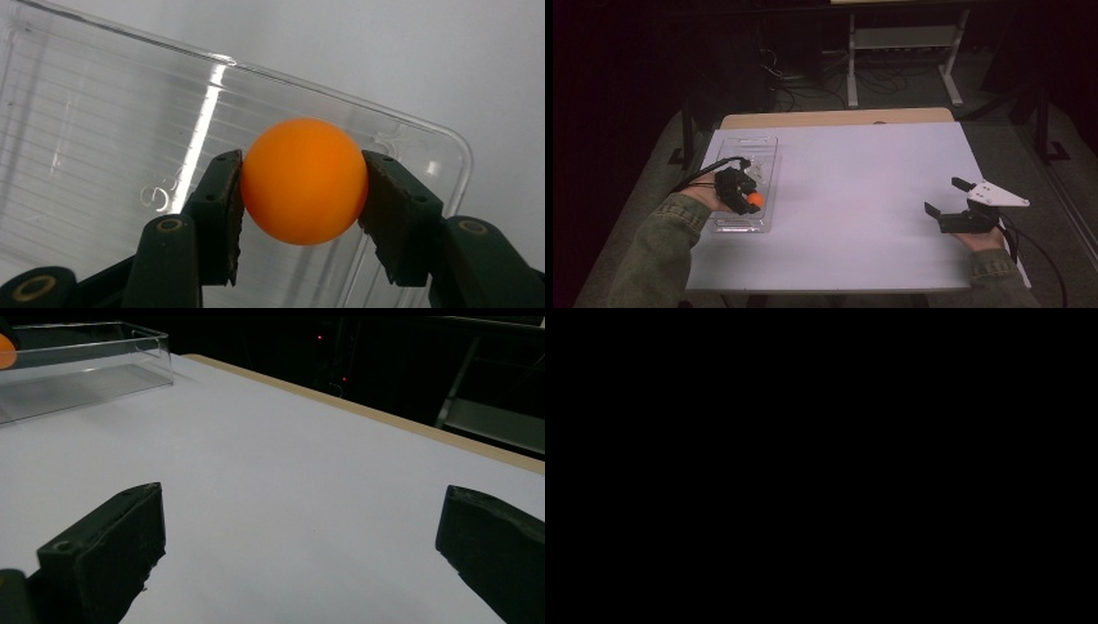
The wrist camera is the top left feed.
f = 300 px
**Question:** Which is closer: pixel (221, 129), the ball at (304, 181)?
**Answer:** ball at (304, 181)

**Question:** Tell me the distance between the camera and pixel (37, 134). Use inches. Leave out the unit.
**Answer:** 7.8

**Question:** Tell me how far into the scene pixel (348, 116) sits, measured from the camera. Use inches. Leave out the unit.
**Answer:** 6.7

**Question:** closer one? pixel (458, 61) / pixel (195, 215)
**Answer:** pixel (195, 215)

**Question:** camera to pixel (528, 175) distance pls
Use inches. Leave out the unit.
**Answer:** 6.3

**Question:** what depth is pixel (452, 142) at
Use inches. Leave out the unit.
**Answer:** 6.5

**Question:** distance from pixel (195, 215) to pixel (528, 175)? Use inches. Leave out the unit.
**Answer:** 7.1

